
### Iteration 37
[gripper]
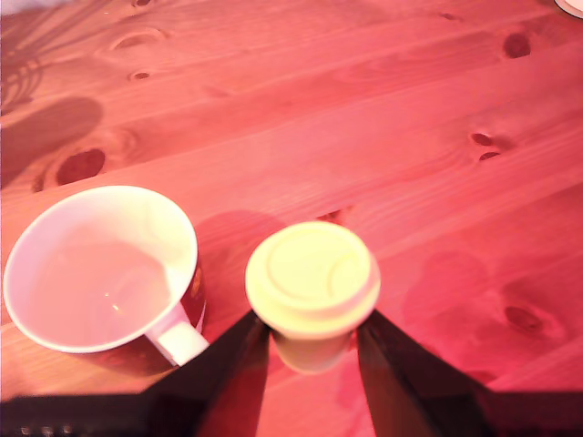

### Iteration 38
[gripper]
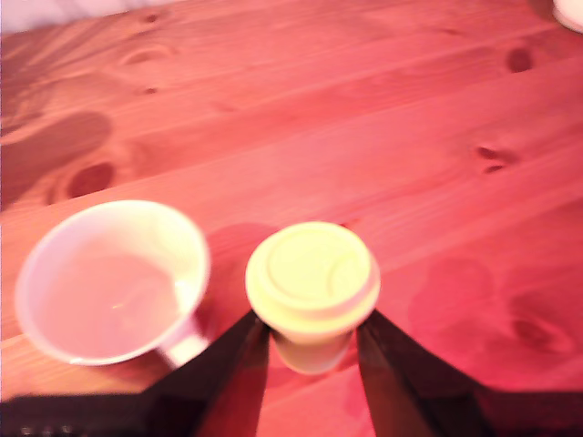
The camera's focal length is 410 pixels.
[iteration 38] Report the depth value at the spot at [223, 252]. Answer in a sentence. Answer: Seen from the camera, the spot at [223, 252] lies at a depth of 11.1 inches.
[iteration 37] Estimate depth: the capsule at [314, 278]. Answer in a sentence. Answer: The capsule at [314, 278] appears at a camera distance of 3.8 inches.
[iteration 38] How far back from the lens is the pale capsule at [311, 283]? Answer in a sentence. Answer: The range from the camera to the pale capsule at [311, 283] is 3.7 inches.
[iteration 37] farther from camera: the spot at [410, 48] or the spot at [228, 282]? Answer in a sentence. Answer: Seen from the camera, of the spot at [410, 48] and the spot at [228, 282] the further one is the spot at [410, 48].
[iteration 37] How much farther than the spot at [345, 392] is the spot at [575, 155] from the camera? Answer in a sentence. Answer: The depth offset of the spot at [575, 155] relative to the spot at [345, 392] is 3.8 inches.
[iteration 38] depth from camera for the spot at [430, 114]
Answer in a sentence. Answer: The spot at [430, 114] appears at a camera distance of 14.1 inches.
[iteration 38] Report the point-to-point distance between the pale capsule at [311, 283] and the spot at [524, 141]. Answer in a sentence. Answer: Between the pale capsule at [311, 283] and the spot at [524, 141], the distance is 12.6 inches.
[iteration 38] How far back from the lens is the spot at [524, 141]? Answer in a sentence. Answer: The spot at [524, 141] has a depth from the camera of 13.5 inches.
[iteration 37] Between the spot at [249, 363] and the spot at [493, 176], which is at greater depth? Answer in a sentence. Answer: Given the spot at [249, 363] and the spot at [493, 176], the farther one from the lens is the spot at [493, 176].
